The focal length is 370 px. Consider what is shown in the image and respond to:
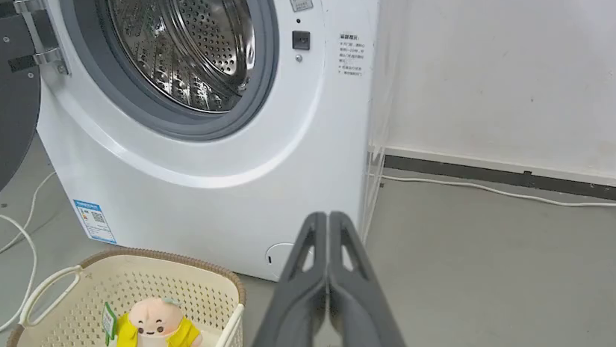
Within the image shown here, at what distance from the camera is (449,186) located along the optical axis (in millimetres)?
1042

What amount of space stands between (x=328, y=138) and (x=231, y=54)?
484 millimetres

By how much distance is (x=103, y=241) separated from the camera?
2.667ft

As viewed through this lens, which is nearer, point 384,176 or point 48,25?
point 48,25

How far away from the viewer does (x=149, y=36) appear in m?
0.692

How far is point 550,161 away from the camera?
3.171ft

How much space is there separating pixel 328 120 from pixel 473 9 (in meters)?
0.586

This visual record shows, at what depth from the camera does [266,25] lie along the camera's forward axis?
1.557ft

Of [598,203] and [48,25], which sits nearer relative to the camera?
[48,25]

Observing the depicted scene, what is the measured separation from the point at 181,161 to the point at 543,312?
2.408 ft

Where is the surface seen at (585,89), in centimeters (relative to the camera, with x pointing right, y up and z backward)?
(66.0, 20.2, -85.7)

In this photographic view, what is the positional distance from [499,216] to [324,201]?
595 mm

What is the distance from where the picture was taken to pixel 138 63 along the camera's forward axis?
0.660 meters

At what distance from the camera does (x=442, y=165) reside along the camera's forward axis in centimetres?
105.6

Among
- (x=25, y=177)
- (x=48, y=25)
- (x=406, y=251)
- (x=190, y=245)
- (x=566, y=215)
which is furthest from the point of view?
(x=25, y=177)

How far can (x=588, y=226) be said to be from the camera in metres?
0.882

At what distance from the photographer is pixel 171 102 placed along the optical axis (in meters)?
0.670

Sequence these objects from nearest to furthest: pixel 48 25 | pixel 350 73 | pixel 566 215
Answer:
pixel 350 73 < pixel 48 25 < pixel 566 215

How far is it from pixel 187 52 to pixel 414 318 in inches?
27.52

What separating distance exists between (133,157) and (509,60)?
2.809 ft

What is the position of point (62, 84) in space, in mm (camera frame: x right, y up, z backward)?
(-411, 148, -626)

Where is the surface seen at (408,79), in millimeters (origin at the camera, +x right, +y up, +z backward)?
(262, 246, -974)
